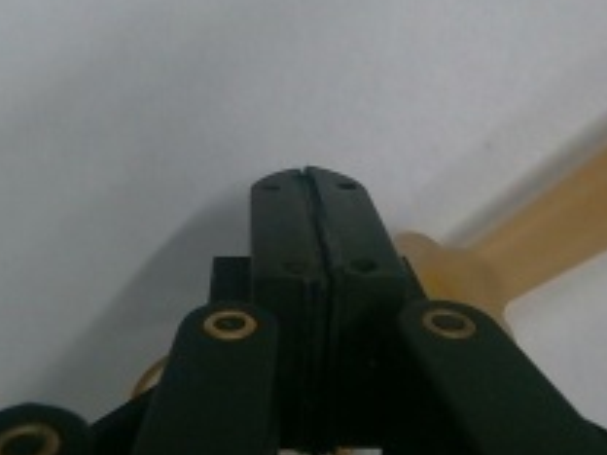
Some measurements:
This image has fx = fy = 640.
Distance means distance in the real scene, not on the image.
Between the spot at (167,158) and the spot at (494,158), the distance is 0.06 metres.
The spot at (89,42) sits 0.12 metres from the camera.
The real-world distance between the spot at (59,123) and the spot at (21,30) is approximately 0.02 metres.
